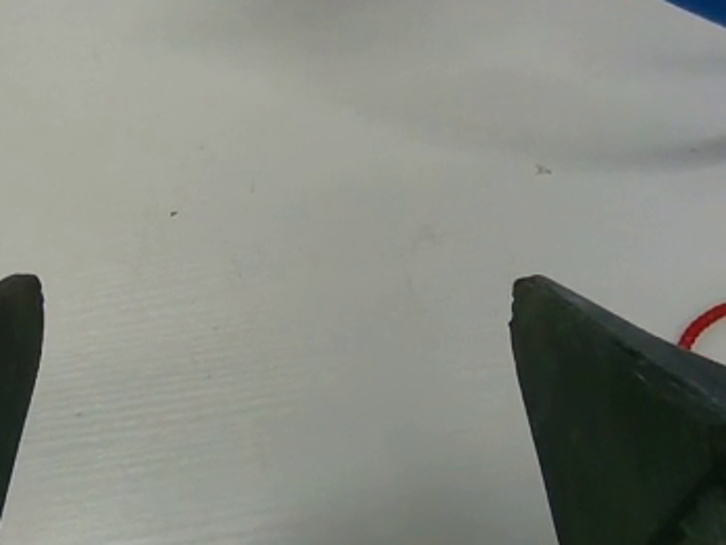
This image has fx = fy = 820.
> Compute the depth of the point at <598, 173> in camera coordinates.
(A) 388 mm (B) 714 mm
(A) 388 mm
> Compute the depth of the point at <125, 211> in camera coordinates.
(A) 59 mm (B) 360 mm (C) 108 mm (D) 197 mm
(B) 360 mm
> Compute the depth of the point at <100, 32> in camera coordinates.
(A) 249 mm (B) 393 mm
(B) 393 mm
> Compute the depth of the point at <539, 437> in camera coordinates.
(A) 89 mm (B) 56 mm (C) 141 mm (D) 35 mm
(C) 141 mm
> Compute the depth of the point at <327, 404> in camera coordinates.
(A) 570 mm (B) 962 mm (C) 200 mm (D) 338 mm
(D) 338 mm
> Compute the depth of the point at <36, 327> in camera coordinates.
(A) 314 mm (B) 144 mm
(B) 144 mm
